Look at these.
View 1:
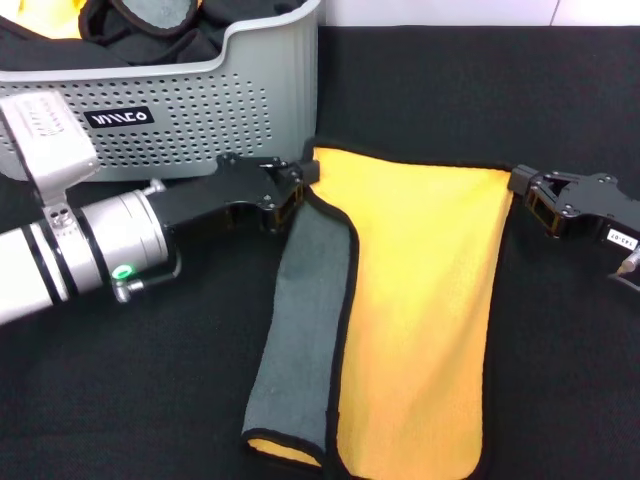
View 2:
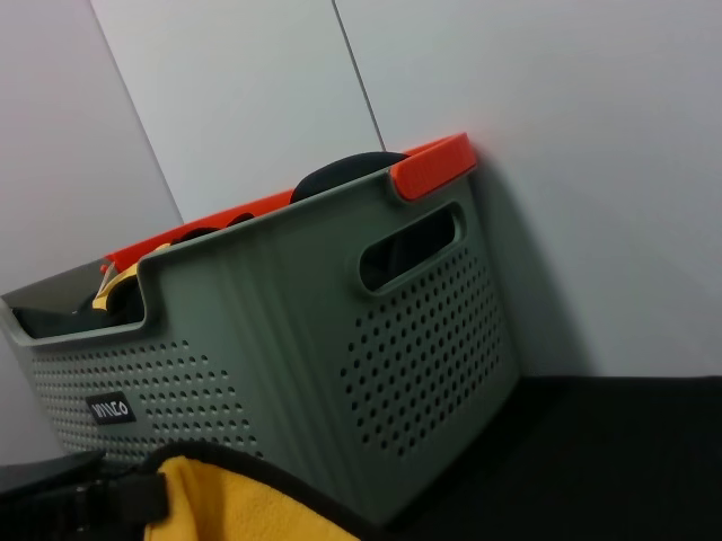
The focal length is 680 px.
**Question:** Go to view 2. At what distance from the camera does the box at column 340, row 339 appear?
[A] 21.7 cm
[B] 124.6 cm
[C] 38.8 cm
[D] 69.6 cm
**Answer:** C

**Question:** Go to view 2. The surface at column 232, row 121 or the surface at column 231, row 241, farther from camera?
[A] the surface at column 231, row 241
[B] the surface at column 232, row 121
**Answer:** B

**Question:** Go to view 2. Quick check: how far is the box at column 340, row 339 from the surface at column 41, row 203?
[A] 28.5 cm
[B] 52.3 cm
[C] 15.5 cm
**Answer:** B

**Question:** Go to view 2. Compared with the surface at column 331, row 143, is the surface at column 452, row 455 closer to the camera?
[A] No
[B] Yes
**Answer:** B

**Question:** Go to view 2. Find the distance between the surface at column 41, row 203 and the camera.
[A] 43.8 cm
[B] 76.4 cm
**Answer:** B

